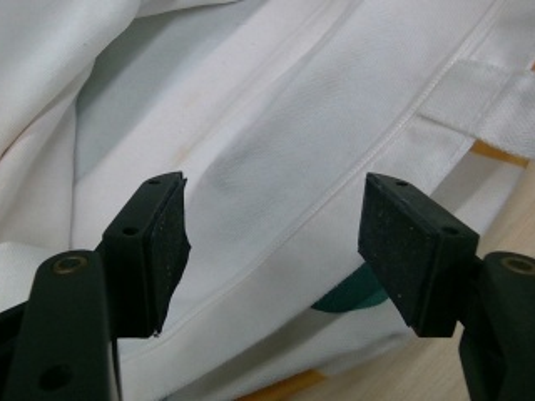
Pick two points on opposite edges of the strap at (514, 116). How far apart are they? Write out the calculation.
True span ≈ 2.5 cm
Endpoints: (508, 151), (522, 71)
Span in pixels = √((522 − 508)² + (151 − 71)²) = 81 px
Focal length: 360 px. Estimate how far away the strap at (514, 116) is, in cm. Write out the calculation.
Depth = focal length × true span / span in pixels = 360 × 2.5 / 81 = 11.1 cm
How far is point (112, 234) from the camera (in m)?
0.073
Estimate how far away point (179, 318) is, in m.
0.140
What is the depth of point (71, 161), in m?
0.189
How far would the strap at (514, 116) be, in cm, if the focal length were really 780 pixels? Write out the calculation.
Depth = focal length × true span / span in pixels = 780 × 2.5 / 81 = 24.1 cm
